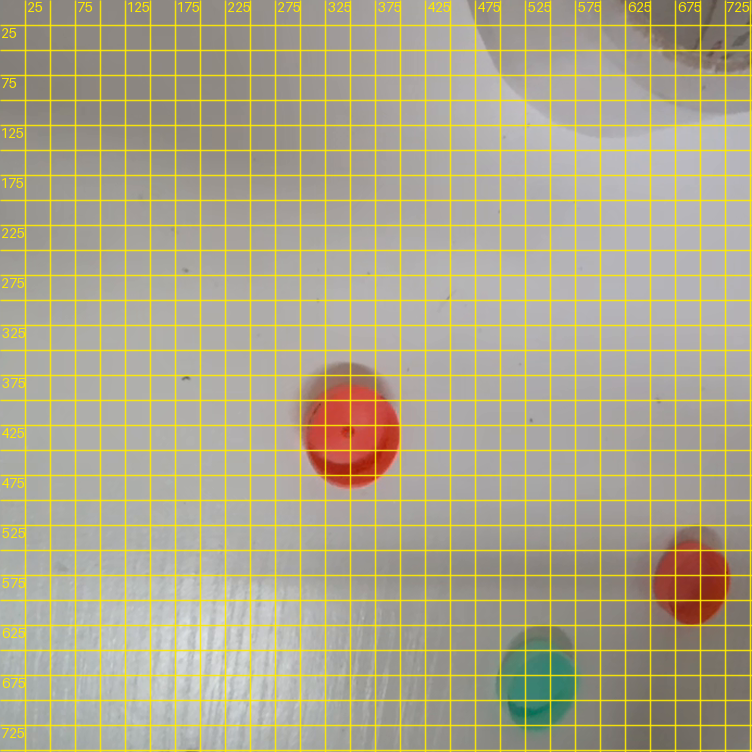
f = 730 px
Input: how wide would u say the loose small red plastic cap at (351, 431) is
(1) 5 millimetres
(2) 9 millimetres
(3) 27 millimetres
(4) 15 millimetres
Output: 3
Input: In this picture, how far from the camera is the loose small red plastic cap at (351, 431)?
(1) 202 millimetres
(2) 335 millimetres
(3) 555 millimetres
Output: 1
